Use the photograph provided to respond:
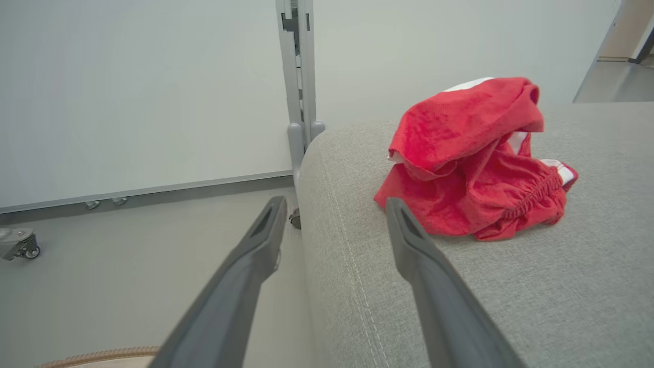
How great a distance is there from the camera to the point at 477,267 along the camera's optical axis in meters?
0.20

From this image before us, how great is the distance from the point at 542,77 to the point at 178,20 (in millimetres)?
1055

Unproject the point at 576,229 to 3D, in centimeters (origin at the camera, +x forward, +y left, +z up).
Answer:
(21.5, -22.2, -4.1)

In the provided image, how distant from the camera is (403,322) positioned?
18.5cm

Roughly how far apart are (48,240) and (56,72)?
0.48 meters

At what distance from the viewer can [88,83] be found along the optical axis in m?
0.56

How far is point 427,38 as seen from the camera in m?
0.65

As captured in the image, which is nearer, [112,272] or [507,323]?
[507,323]

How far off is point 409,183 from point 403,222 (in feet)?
0.44

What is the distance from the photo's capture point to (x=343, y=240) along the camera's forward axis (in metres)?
0.26

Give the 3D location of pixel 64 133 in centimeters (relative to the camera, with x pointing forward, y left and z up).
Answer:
(60.7, 66.5, 12.6)

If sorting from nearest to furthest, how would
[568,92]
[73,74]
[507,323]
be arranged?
[507,323]
[73,74]
[568,92]

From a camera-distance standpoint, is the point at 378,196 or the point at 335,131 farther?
the point at 335,131

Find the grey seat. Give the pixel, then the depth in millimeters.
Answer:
(537,285), 181 millimeters

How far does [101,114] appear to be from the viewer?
0.60 m

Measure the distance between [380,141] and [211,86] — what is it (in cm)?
47.8

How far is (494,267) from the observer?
196 mm

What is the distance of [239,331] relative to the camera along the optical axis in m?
0.07
